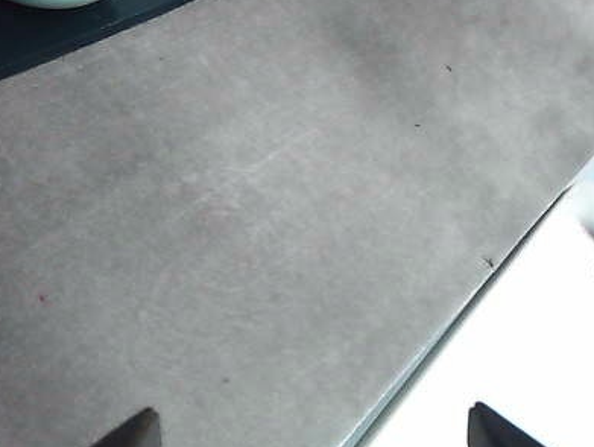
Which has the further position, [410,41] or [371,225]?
[410,41]

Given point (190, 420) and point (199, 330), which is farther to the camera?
point (199, 330)

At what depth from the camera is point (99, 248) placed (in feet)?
1.107

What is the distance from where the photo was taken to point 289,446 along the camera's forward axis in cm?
33.5

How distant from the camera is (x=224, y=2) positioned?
17.78 inches

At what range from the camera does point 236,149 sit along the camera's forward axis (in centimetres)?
40.2

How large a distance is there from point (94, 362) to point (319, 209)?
0.528 ft

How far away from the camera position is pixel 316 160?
0.427m

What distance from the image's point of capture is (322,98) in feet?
1.490

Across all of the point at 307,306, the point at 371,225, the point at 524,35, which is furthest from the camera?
the point at 524,35

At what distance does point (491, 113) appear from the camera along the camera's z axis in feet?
1.742

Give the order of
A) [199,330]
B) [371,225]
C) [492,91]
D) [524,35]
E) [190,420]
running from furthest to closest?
[524,35], [492,91], [371,225], [199,330], [190,420]

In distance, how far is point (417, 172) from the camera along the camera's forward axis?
46.4 cm

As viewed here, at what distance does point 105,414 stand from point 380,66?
309 mm

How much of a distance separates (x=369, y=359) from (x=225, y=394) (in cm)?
8.9

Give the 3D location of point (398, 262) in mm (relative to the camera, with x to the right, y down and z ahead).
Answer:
(63, 24, 421)

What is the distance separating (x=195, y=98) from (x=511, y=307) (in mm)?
240

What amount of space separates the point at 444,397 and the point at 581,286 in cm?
16.1

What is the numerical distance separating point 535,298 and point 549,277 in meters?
0.025

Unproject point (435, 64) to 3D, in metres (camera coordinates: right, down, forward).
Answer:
(0.104, -0.120, 0.525)

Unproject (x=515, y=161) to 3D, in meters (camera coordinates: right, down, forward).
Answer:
(0.165, -0.046, 0.519)

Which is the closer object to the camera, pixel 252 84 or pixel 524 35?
pixel 252 84

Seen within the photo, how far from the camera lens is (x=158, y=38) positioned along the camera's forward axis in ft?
1.356
